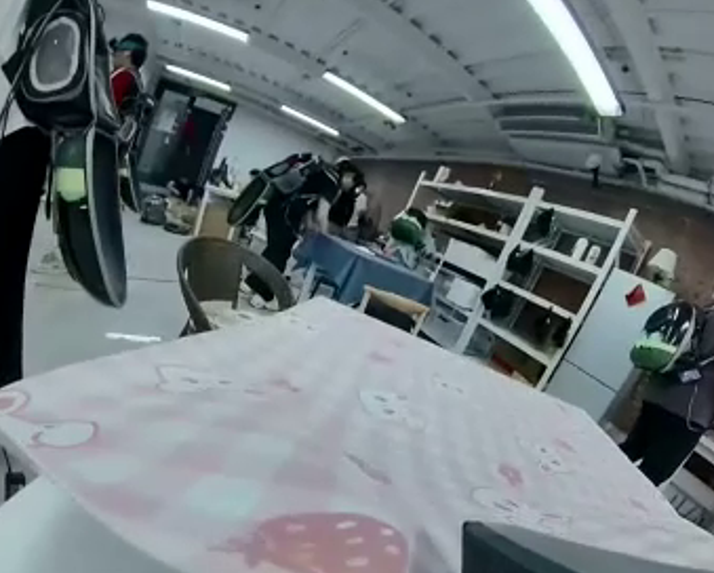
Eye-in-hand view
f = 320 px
Distance from the cloth located at [300, 458] to pixel [405, 159]? Answer: 6.04 m
Tell me how far it is between pixel [460, 348] and pixel [702, 376]. Answer: 2.14 m
Compute the depth of the cloth located at [300, 458] in camera coordinates. Answer: 0.21 m
Pixel [460, 348] further away than pixel [194, 308]? Answer: yes
Estimate the distance from the camera to pixel [500, 304]. Answer: 2.84 m
Check which of pixel [702, 376] and pixel [590, 367] is farther from the camera. Answer: pixel [590, 367]
